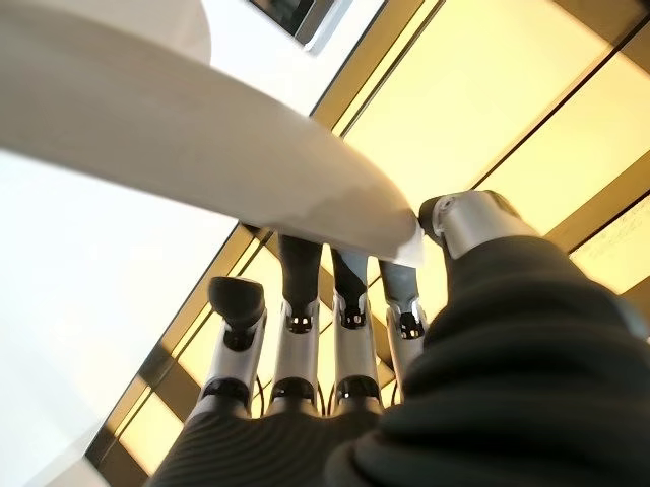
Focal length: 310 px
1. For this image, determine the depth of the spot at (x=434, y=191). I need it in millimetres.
500mm.
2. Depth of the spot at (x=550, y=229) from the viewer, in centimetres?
46.8cm.
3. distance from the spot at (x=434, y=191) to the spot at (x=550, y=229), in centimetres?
17.7cm.
